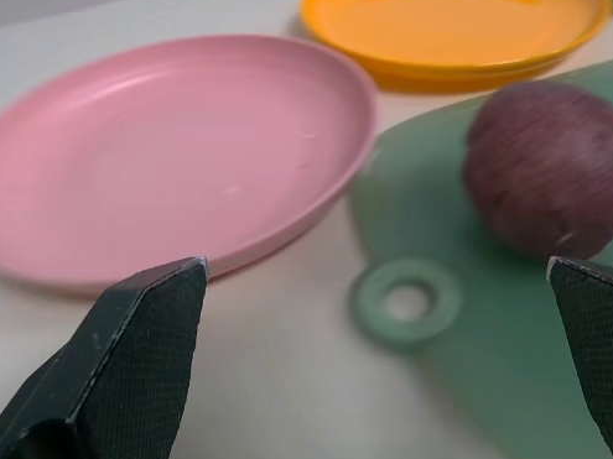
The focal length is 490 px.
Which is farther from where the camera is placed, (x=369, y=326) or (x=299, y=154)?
(x=299, y=154)

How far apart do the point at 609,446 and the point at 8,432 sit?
0.288ft

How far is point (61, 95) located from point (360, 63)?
17.3 cm

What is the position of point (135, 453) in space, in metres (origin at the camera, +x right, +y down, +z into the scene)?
(-0.024, 0.031, 0.069)

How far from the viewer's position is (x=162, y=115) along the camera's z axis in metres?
0.282

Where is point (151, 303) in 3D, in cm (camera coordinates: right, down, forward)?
(-2.4, 1.2, 7.8)

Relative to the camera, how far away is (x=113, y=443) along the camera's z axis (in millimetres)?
64

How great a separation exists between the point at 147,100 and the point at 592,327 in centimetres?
27.5

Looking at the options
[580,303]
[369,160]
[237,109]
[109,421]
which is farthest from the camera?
[237,109]

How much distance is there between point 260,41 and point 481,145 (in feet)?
0.635

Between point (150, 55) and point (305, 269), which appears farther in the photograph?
point (150, 55)

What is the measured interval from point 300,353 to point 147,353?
0.308ft

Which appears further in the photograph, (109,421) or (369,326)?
(369,326)

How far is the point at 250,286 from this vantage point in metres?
0.187

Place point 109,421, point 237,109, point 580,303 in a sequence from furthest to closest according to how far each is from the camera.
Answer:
point 237,109 → point 580,303 → point 109,421

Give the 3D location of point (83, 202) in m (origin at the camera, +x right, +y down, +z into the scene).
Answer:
(-0.103, -0.013, 0.232)

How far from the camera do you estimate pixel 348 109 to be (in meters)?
0.251

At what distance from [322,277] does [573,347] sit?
0.347 feet

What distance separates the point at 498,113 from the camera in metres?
0.156

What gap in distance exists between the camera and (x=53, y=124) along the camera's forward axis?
27.6 centimetres

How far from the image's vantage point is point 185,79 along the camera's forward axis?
1.009 feet

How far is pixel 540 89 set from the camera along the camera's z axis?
0.153m

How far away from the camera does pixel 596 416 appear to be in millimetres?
81
